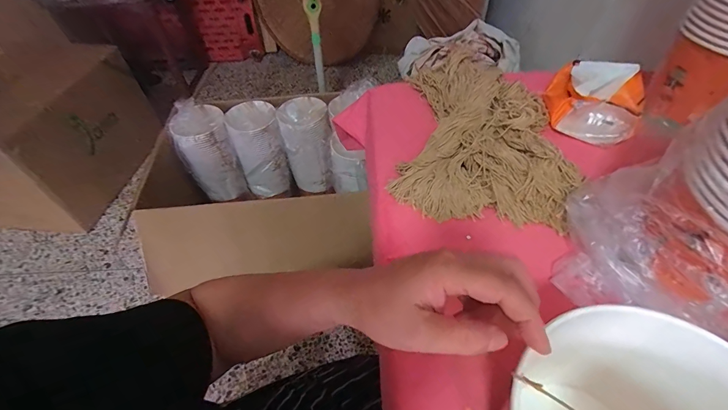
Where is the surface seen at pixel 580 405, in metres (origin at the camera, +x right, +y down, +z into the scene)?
(0.177, 0.164, 0.283)

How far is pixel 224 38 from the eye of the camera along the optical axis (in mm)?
2313

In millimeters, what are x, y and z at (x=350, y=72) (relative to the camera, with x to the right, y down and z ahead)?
(-85, -854, 2226)

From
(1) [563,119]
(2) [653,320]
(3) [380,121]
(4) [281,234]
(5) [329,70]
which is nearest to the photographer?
(2) [653,320]

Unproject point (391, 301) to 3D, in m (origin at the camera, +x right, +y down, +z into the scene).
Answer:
(0.017, 0.060, 0.215)

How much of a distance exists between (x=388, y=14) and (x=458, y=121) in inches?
78.44

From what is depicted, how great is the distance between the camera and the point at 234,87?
2.16 m

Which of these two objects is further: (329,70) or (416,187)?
(329,70)

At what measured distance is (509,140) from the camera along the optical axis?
0.49 m

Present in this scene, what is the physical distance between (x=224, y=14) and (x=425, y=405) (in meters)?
2.55

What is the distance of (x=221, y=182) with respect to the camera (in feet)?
4.09

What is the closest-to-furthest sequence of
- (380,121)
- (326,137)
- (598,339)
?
(598,339) → (380,121) → (326,137)

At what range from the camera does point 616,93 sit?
1.631 feet

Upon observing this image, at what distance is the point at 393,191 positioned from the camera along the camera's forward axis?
467 mm

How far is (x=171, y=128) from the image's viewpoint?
109.4 cm

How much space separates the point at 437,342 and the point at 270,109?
1127mm

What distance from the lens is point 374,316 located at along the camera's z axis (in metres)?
0.22

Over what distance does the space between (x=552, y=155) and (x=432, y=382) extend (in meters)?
0.33

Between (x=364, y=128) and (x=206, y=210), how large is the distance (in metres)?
0.50

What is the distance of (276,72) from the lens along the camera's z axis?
229.8 cm

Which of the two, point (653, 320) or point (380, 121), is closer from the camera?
point (653, 320)

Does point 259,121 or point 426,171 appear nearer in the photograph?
point 426,171

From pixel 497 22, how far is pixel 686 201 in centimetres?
133.7
